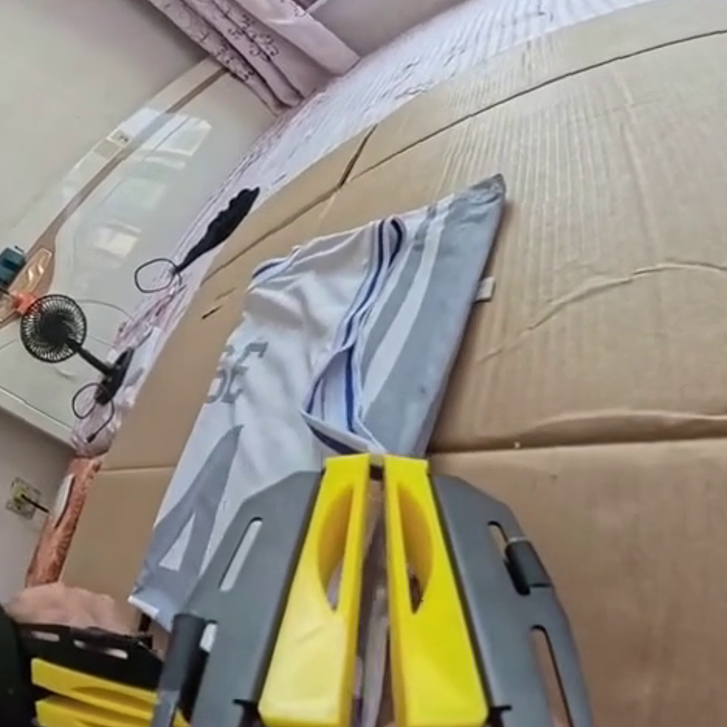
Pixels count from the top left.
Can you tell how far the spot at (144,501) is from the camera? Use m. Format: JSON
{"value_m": 0.654}
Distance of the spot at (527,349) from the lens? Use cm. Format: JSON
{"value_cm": 31.1}
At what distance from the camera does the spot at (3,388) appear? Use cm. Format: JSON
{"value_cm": 145.7}
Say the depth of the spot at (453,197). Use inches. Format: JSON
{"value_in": 19.5}
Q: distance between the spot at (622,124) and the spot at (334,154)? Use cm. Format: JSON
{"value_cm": 87.0}
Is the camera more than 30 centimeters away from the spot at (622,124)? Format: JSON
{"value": true}
